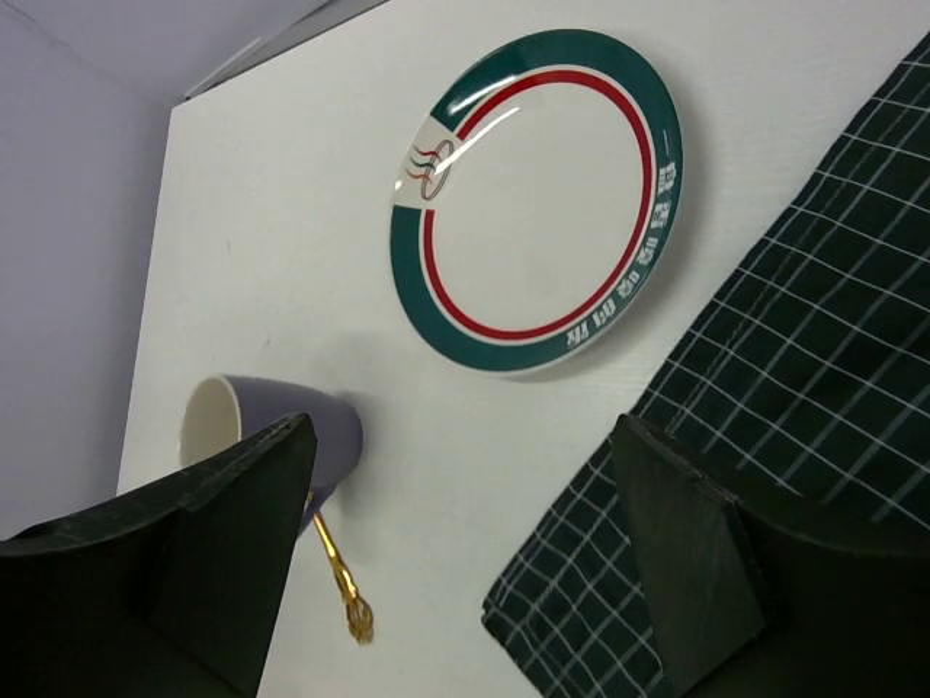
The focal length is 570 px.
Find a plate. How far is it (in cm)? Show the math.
Position in the image: (538, 188)
Opposite edges: (447, 357), (623, 44)
Span in pixels = sqrt((623 - 447)^2 + (357 - 44)^2) = 359 px
Real span ≈ 19.4 cm
Depth = focal length * real span / span in pixels = 570 * 19.4 / 359 = 30.8 cm
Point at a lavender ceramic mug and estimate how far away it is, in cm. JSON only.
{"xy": [214, 429], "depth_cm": 38.0}
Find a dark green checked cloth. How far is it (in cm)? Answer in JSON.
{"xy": [795, 381], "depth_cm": 23.6}
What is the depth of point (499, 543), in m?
0.327
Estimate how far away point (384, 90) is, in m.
0.447
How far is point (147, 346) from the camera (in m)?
0.674
